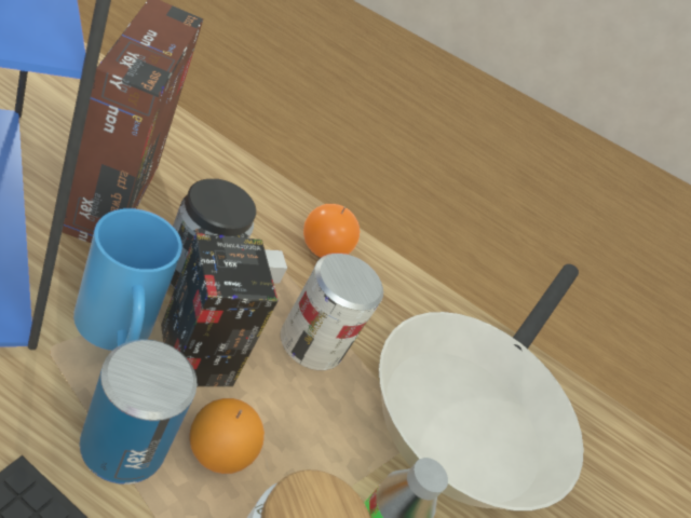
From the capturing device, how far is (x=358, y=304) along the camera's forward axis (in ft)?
2.387

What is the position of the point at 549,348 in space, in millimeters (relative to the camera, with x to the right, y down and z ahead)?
(641, 281, 2407)

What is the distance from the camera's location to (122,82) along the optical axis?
2.164 feet

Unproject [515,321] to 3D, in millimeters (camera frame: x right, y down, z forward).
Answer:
(542, 198, 2433)

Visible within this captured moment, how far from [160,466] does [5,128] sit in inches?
17.61

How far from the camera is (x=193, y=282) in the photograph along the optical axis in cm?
66.3

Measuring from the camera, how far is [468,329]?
2.908 feet

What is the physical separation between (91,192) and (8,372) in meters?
0.194

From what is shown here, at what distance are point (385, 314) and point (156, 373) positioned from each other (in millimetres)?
373

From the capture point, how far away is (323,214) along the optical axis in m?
0.889

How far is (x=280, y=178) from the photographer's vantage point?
0.998 m

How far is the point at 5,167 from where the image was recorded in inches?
31.81

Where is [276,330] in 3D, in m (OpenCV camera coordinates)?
(-0.074, 0.077, 0.812)

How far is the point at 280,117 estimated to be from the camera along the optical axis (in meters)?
2.699

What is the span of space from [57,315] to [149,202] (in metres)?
0.202

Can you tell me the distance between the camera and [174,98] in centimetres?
80.0
